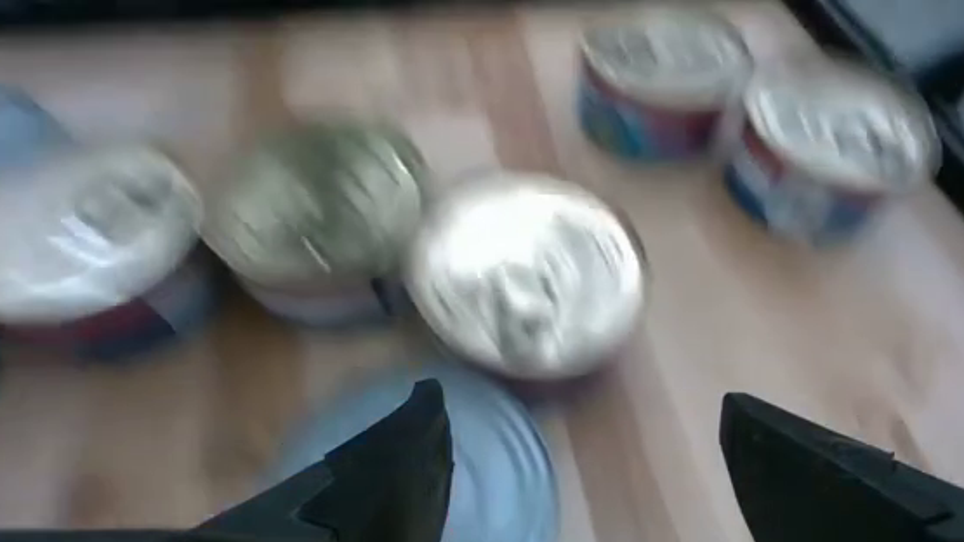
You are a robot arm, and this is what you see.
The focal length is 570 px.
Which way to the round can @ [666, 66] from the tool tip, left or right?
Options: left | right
right
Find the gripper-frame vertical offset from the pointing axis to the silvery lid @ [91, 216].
up by 0.018m
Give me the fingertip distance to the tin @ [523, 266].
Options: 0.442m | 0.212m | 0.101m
0.101m
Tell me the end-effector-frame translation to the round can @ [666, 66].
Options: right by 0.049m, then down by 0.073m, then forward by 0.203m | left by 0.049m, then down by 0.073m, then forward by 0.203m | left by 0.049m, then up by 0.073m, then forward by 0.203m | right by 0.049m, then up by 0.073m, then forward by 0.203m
right by 0.049m, then up by 0.073m, then forward by 0.203m
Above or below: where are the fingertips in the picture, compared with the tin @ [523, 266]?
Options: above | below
below
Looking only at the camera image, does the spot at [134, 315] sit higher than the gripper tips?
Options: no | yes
yes
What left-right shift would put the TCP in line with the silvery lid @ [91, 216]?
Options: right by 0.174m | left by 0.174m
left by 0.174m
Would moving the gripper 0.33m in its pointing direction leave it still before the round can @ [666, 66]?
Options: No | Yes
No
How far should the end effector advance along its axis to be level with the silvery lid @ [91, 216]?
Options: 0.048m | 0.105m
0.105m
